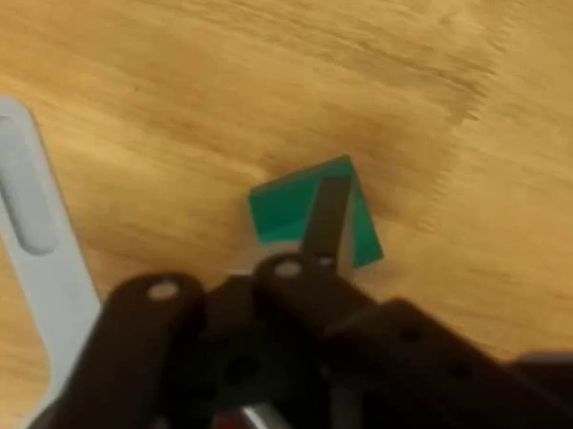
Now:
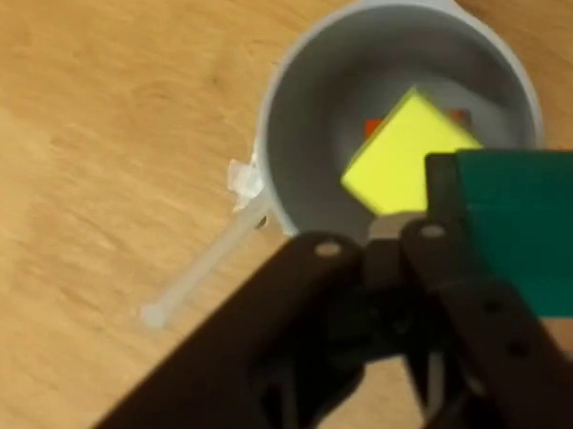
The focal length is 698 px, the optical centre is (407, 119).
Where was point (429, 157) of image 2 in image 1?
moved
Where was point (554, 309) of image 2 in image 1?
moved
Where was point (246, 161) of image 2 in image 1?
out of view
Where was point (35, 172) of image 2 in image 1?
out of view
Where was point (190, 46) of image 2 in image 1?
out of view
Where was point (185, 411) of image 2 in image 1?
on the gripper
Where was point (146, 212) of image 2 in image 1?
out of view
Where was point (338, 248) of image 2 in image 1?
on the gripper
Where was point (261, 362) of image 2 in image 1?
on the gripper
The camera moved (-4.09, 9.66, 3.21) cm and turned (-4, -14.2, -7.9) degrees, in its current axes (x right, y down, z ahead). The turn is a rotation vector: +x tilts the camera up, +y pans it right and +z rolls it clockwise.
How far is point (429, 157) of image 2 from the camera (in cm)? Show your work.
Match in image 1: it moved, so can't triangulate
Depth by eye ≈ 16.0 cm
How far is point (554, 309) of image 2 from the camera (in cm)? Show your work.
Match in image 1: it moved, so can't triangulate
Depth by eye ≈ 14.6 cm
